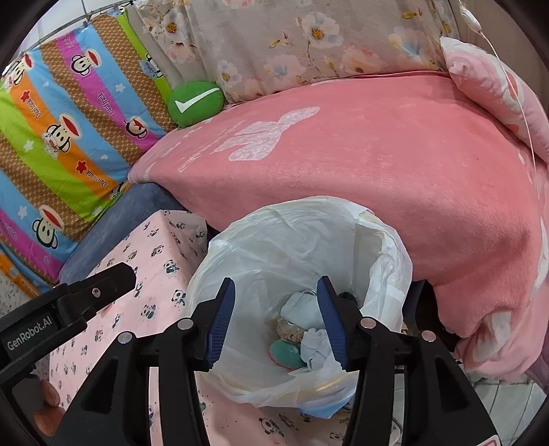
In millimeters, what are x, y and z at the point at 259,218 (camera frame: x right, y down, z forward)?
(-24, -18, 308)

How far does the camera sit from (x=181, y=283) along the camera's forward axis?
297 millimetres

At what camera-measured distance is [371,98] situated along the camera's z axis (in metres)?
0.43

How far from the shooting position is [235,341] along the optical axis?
272 mm

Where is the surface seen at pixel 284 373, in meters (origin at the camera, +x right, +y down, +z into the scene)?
(0.013, 0.219, 0.275)

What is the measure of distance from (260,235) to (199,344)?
0.25 m

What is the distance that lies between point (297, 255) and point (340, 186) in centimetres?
14.3

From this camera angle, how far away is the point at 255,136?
484 mm

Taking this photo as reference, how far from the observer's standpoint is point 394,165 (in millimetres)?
243

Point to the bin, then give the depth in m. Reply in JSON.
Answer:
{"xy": [384, 240], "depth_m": 0.198}

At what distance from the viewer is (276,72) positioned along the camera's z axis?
79.7 cm

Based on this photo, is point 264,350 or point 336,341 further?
point 264,350

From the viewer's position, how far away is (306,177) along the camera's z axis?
0.30 metres

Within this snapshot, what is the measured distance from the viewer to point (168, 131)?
1094mm

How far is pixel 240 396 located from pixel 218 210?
46.0 cm

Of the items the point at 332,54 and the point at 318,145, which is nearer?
the point at 318,145

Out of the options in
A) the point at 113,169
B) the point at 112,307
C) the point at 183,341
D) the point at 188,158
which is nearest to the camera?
the point at 183,341

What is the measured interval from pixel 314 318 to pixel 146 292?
11.89 inches
